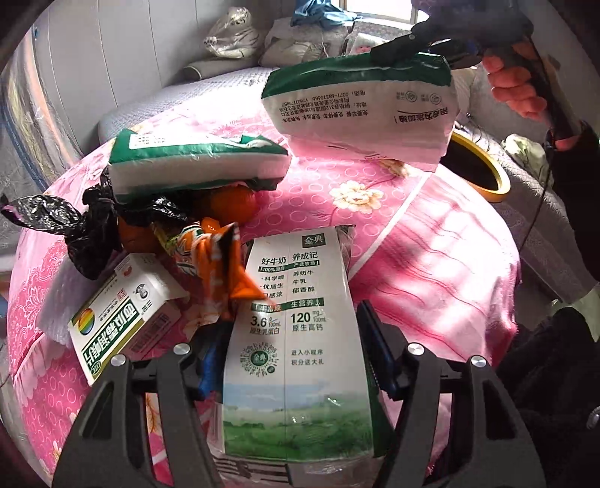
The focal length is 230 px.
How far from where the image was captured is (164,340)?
13.4 centimetres

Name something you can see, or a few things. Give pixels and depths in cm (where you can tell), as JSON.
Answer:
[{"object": "milk carton", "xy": [296, 330], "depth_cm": 8.9}, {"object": "small medicine box", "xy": [120, 323], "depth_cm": 11.5}, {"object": "crumpled black bag", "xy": [86, 228]}, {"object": "bin", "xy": [483, 169], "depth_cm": 41.1}, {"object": "orange wrapper", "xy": [221, 262], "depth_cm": 10.0}, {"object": "table", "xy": [431, 262], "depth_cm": 17.1}]

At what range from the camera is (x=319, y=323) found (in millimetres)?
90

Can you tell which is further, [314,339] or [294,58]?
[294,58]

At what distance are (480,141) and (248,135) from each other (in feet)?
3.311

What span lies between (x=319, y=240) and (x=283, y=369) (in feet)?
0.261

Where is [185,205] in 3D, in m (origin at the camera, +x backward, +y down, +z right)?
(-0.157, -0.029, -0.087)

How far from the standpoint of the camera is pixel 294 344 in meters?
0.084

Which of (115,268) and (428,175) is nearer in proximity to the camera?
(115,268)

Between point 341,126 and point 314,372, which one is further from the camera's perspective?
point 341,126

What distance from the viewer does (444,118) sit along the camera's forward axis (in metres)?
0.128

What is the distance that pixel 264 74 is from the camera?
1.180 meters

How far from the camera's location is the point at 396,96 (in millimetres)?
131

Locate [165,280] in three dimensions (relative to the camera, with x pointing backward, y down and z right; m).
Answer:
(-0.147, 0.027, -0.099)

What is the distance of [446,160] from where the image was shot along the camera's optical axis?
1.581ft

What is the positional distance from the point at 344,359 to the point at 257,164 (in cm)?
15.6

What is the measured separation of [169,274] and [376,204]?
19.3cm

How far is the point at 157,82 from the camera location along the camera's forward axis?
3.935ft
